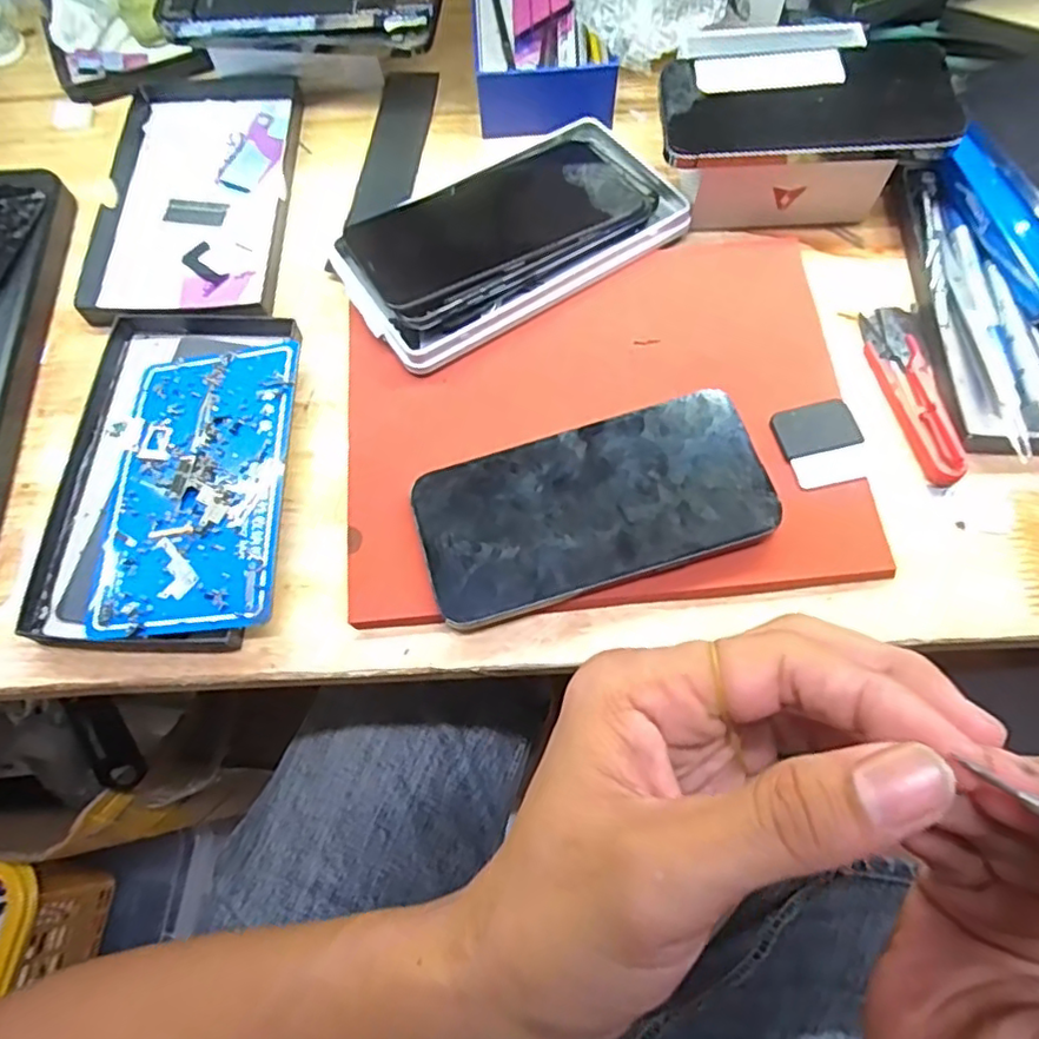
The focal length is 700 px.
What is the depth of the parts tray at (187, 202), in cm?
42.4
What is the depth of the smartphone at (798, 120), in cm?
36.8
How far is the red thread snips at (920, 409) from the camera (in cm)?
35.7
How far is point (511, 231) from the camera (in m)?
0.376
